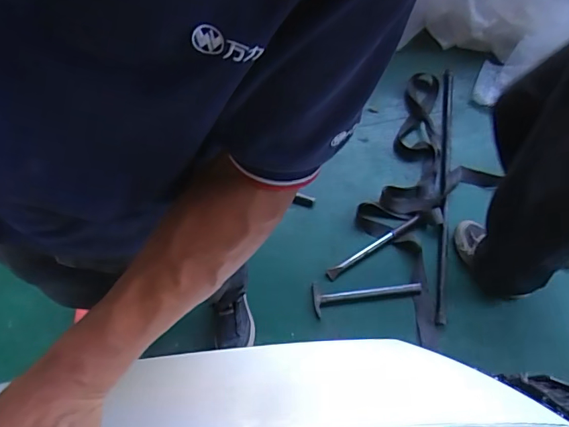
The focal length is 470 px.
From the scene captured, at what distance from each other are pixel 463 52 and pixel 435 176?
576 millimetres

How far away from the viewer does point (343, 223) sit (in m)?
1.450

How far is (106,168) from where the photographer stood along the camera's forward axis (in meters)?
0.348

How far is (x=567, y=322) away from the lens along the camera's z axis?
1.338m

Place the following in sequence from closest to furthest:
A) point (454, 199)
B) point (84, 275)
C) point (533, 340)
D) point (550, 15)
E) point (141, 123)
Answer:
point (141, 123), point (84, 275), point (533, 340), point (454, 199), point (550, 15)

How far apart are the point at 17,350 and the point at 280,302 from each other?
0.744 m

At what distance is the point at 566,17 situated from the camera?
1595 millimetres

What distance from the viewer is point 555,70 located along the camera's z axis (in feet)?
2.842

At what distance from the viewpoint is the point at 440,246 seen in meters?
1.434

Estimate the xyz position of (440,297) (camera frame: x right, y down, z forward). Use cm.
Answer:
(45.6, 24.6, 136.2)

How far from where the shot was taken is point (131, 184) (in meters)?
0.370

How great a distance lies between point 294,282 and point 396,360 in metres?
0.772

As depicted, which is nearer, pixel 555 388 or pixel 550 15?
pixel 555 388

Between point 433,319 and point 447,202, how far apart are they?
37.4cm

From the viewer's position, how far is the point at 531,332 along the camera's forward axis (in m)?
1.328

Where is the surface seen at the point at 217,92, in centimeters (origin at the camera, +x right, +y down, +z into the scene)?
(-4.1, -7.4, 28.6)

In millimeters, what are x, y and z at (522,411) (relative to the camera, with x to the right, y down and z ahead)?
(264, 219, 517)

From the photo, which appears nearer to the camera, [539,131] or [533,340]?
[539,131]

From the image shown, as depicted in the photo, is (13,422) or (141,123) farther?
(13,422)

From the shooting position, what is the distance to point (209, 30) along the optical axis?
0.253m

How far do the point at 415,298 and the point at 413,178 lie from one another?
0.410 meters

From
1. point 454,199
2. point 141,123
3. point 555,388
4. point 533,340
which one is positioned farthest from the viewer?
point 454,199

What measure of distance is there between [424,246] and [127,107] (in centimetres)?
127.2
